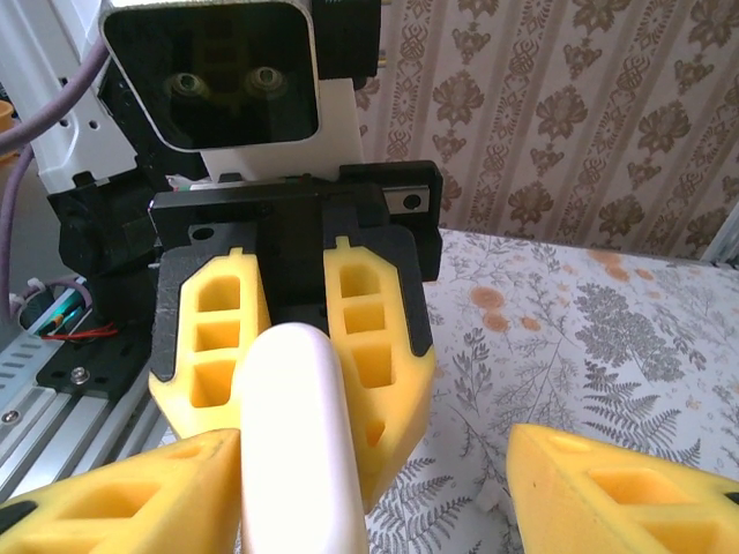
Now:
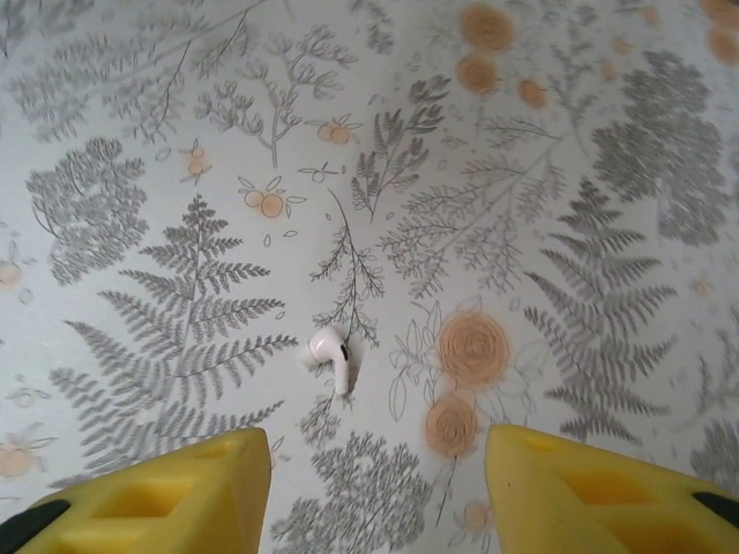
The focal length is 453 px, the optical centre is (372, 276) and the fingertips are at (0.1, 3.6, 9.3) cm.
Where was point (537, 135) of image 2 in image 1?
[545, 344]
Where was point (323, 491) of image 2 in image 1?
out of view
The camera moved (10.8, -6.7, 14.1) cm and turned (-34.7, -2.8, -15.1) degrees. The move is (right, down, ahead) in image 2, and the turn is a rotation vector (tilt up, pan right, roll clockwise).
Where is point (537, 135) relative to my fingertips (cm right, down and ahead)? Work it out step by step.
Same point in image 1: (545, 344)
Lens distortion: small
Without the rotation = (545, 344) rotated by (34.7, 2.8, 15.1) degrees = (597, 109)
Disparity in x = 597 − 537 = 60 px
Pixels from centre = 597 − 372 = 225 px
Depth = (focal length × move right − pixels from centre × move ahead) / disparity = (453 × 10.8 − 225 × 14.1) / 60 = (4892.4 − 3172.5) / 60 = 1719.9 / 60 = 28.7 cm
Right of the camera = (x − centre x) × depth / focal length = (537 − 372) × 28.7 / 453 = 10.5 cm
Down from the camera = (y − centre y) × depth / focal length = (135 − 276) × 28.7 / 453 = -8.9 cm
Offset = (right, down, depth) − fingertips = (10.5, -8.9, 28.7) − (0.1, 3.6, 9.3) = (10.4, -12.5, 19.4) cm
Between the fingers? no
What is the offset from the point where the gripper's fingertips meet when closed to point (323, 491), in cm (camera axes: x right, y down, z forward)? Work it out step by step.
Same point in image 1: out of view, so can't triangulate
Estimated depth ≈ 20.3 cm
Right of the camera = (x − centre x) × depth / focal length = (323 − 372) × 20.3 / 453 = -2.2 cm
Down from the camera = (y − centre y) × depth / focal length = (491 − 276) × 20.3 / 453 = 9.6 cm
Offset = (right, down, depth) − fingertips = (-2.2, 9.6, 20.3) − (0.1, 3.6, 9.3) = (-2.3, 6.0, 11.0) cm
Between the fingers? no
